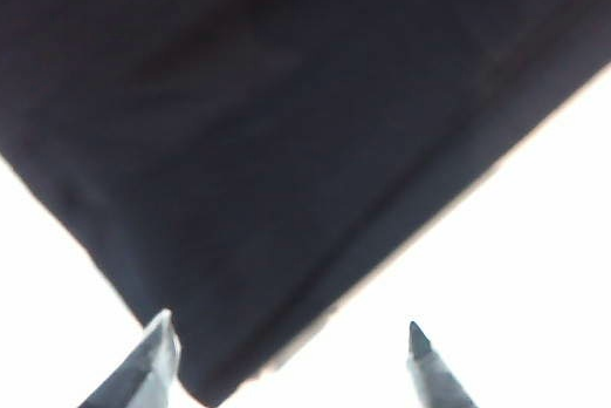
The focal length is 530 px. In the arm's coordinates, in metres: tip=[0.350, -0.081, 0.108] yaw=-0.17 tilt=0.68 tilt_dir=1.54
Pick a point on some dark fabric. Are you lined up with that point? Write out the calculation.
Dark fabric: at (242, 56)
Spot straight below the gripper: (336, 287)
Offset right in the image ≈ -0.033 m
Offset up in the image ≈ 0.074 m
Image right, in the arm's axes = (cos(yaw), sin(yaw)) = (cos(-0.17), sin(-0.17)) = (0.986, -0.169)
Image up, in the arm's axes = (-sin(yaw), cos(yaw)) = (0.169, 0.986)
Move = offset right × image right + offset up × image up = -0.033 × (0.986, -0.169) + 0.074 × (0.169, 0.986) = (-0.020, 0.079) m
Target = tip + move = (0.350, -0.081) + (-0.020, 0.079) = (0.330, -0.002) m
Distance to move = √((-0.020)² + 0.079²) = 0.081 m
Lined up (within 0.02 m)? 0.081 ≥ 0.02, so no
